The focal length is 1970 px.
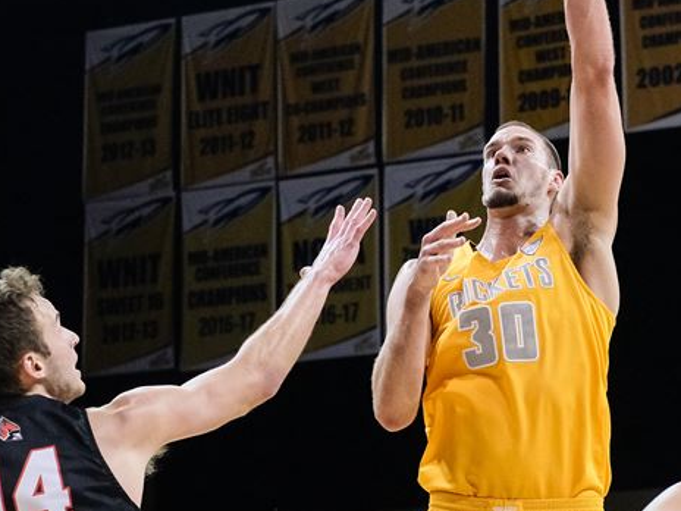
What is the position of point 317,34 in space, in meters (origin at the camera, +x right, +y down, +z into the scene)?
(-0.26, -2.52, 22.53)

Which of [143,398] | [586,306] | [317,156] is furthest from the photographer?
[317,156]

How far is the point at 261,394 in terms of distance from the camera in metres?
5.26

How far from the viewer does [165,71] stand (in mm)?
23246

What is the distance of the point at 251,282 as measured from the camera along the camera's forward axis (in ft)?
73.5

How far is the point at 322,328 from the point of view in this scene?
22.1 metres

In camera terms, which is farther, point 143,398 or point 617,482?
point 617,482

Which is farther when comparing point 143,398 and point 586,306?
point 586,306

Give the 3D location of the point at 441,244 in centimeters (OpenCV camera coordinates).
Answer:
(30, -3, 578)

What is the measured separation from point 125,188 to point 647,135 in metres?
6.43

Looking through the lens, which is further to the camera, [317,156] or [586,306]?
[317,156]

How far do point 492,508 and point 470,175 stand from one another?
15.6 m

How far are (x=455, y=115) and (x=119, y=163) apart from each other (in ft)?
14.0

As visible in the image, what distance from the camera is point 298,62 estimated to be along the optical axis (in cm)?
2258

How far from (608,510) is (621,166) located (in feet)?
63.7

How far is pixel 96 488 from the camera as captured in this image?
15.7 feet

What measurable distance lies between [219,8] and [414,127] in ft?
15.5

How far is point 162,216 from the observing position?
23.1 meters

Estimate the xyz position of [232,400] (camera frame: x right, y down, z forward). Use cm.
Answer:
(-28, 38, 514)

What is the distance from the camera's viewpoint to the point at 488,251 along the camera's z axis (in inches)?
253

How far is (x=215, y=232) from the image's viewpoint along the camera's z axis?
2268 cm

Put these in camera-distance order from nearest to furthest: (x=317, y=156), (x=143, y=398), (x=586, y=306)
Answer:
(x=143, y=398), (x=586, y=306), (x=317, y=156)

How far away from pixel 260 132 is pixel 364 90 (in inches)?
52.1
